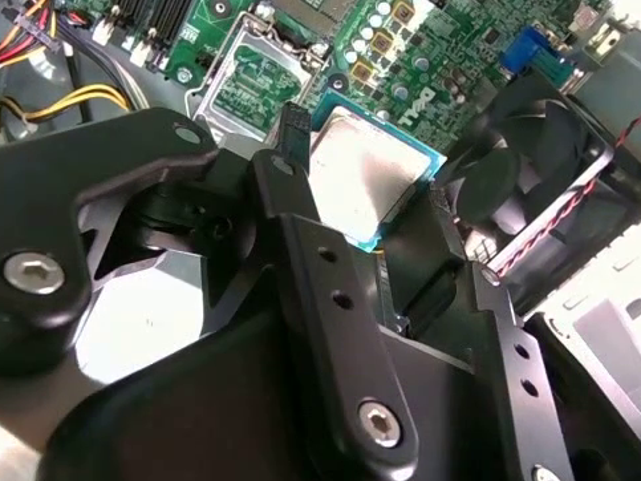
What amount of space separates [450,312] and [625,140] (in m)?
0.131

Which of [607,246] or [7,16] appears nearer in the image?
[607,246]

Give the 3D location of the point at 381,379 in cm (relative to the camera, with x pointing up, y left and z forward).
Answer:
(-1.9, -0.9, 7.3)

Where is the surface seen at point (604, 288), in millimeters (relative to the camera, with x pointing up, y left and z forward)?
(-17, -101, 186)

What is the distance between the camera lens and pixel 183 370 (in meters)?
0.067

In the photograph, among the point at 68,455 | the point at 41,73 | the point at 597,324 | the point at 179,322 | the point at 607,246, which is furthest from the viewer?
the point at 597,324

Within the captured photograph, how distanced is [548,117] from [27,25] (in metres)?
0.241

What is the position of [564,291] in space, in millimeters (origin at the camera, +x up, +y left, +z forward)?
(-18, -88, 189)

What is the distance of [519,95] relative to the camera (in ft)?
0.800

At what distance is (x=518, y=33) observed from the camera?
28.7 cm

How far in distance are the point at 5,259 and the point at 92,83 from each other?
0.289 metres

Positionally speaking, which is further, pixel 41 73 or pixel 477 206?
pixel 41 73

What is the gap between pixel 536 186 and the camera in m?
0.209

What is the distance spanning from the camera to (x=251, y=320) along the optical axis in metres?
0.081

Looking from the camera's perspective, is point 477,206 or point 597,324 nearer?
point 477,206

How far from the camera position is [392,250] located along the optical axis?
158 mm

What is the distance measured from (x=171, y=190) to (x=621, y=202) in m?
0.157

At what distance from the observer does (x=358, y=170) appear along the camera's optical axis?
0.152 meters

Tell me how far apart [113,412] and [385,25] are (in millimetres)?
270

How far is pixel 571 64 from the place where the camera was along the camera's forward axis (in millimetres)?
266

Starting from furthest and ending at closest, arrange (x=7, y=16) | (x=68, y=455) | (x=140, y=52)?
1. (x=140, y=52)
2. (x=7, y=16)
3. (x=68, y=455)

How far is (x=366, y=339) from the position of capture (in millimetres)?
78

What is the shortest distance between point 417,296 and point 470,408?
0.051 meters
